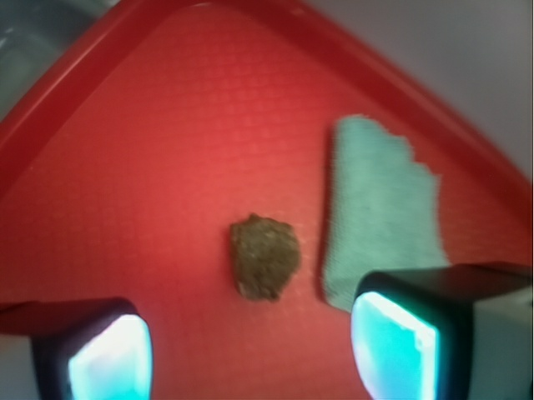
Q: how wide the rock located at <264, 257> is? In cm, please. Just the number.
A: 3.2
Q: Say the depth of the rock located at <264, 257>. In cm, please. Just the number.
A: 12.2
